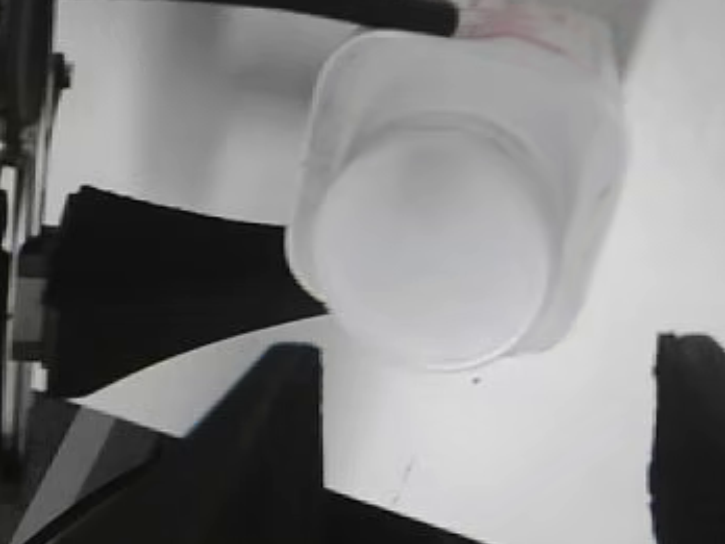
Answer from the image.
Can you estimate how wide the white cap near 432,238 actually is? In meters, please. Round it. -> approx. 0.04 m
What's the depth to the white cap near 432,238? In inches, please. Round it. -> approx. 6 in
